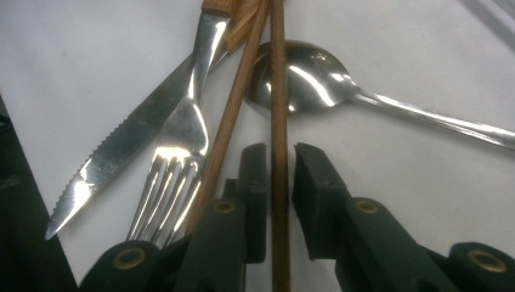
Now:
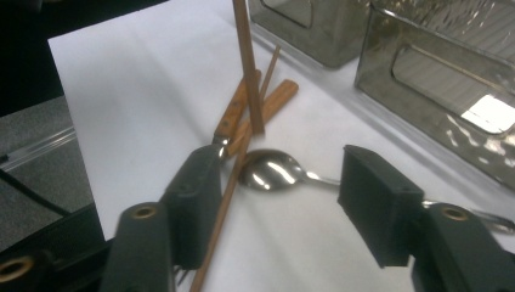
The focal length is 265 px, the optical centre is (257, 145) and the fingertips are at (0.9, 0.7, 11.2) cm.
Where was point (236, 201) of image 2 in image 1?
[241, 128]
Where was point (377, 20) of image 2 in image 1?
out of view
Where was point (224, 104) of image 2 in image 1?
out of view
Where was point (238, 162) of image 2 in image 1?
[246, 62]
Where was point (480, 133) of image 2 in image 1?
out of view
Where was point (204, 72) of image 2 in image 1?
out of view
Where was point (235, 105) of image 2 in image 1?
out of view
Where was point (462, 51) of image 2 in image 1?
out of view
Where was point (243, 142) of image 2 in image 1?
[254, 26]
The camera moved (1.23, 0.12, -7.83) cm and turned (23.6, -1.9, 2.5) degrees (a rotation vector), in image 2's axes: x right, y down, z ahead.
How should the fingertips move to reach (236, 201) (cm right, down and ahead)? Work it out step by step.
In image 1: (241, 128)
Lens distortion: small
With the camera's turn undone = (241, 128) rotated by (-23.6, 1.9, -2.5) degrees = (251, 242)
Disparity in y = 242 - 201 = 41 px
Pixels from centre = 242 - 145 = 97 px
Depth = (focal length × move down - pixels from centre × move ahead) / disparity = (265 × 0.12 - 97 × (-7.83)) / 41 = (31.8 - (-759.51)) / 41 = 791.31 / 41 = 19.3 cm
Right of the camera = (x - centre x) × depth / focal length = (236 - 257) × 19.3 / 265 = -1.5 cm
Down from the camera = (y - centre y) × depth / focal length = (201 - 145) × 19.3 / 265 = 4.1 cm
Offset = (right, down, depth) - fingertips = (-1.5, 4.1, 19.3) - (0.9, 0.7, 11.2) = (-2.4, 3.4, 8.1) cm
Between the fingers? no
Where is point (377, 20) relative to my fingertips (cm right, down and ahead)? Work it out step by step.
In image 1: out of view, so can't triangulate
Depth ≈ 19.2 cm
Right of the camera ≈ 8.8 cm
Down from the camera ≈ -9.2 cm
Offset = (right, down, depth) - fingertips = (8.8, -9.2, 19.2) - (0.9, 0.7, 11.2) = (7.9, -9.9, 8.0) cm
Between the fingers? no
